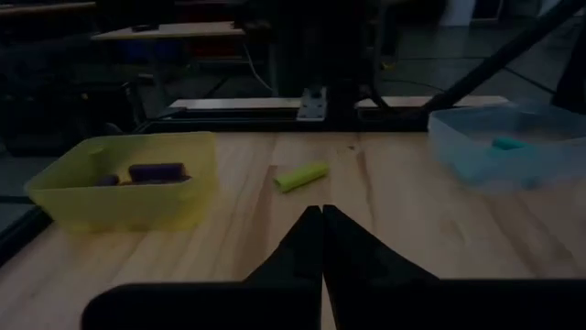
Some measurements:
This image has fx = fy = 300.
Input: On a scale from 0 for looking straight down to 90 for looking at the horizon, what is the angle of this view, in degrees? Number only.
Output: 57
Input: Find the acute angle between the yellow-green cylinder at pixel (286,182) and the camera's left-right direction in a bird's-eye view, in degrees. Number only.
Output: 32
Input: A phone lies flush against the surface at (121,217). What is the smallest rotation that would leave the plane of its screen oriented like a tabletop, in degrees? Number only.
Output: 85
